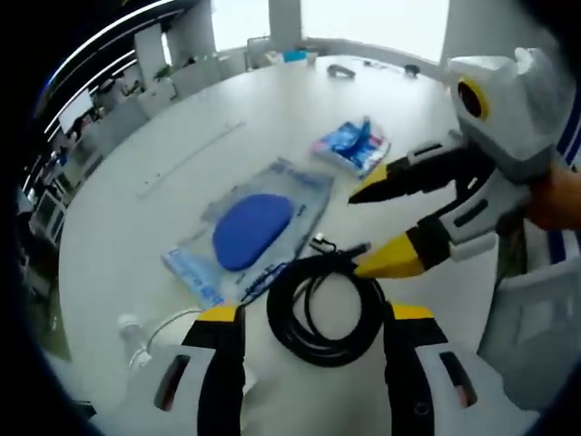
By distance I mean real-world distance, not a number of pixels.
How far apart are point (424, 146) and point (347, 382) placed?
8.87 inches

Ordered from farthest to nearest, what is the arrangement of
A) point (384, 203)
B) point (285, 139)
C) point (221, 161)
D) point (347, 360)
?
point (285, 139), point (221, 161), point (384, 203), point (347, 360)

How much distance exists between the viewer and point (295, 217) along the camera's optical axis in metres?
0.23

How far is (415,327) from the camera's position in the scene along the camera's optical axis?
0.237 feet

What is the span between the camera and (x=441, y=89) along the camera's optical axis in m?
0.78

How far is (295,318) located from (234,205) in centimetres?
15.5

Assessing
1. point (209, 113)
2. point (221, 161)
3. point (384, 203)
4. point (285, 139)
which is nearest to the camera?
point (384, 203)

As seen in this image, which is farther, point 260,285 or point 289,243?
point 289,243

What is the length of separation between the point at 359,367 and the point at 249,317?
11.9 centimetres

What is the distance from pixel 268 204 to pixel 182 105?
74.6cm

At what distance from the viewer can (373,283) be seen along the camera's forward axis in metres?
0.18

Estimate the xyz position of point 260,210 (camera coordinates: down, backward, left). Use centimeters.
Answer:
(-1.6, -23.1, 5.8)

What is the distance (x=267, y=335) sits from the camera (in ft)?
0.53

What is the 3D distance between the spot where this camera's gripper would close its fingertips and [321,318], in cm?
6.4

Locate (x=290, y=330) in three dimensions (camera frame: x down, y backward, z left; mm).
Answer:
(97, -156, 16)

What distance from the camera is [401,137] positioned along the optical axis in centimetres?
34.9

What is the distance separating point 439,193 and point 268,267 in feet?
0.92

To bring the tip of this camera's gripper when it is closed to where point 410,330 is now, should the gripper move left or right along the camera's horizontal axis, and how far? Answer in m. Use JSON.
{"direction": "right", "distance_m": 0.051}

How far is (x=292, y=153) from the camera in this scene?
310 mm

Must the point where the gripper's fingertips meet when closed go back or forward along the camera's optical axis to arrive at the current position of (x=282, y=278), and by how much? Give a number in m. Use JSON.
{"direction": "forward", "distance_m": 0.057}

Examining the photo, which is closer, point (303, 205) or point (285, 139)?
point (303, 205)

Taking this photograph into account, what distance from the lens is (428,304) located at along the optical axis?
0.17 metres

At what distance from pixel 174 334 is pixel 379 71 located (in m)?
1.34

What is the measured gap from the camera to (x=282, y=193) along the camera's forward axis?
0.25 meters

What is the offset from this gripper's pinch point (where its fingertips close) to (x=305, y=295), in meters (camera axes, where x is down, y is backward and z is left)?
(0.017, -0.048, 0.000)

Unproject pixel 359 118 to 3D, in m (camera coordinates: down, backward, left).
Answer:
(-0.244, -0.391, -0.118)

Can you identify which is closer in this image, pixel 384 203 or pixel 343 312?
pixel 343 312
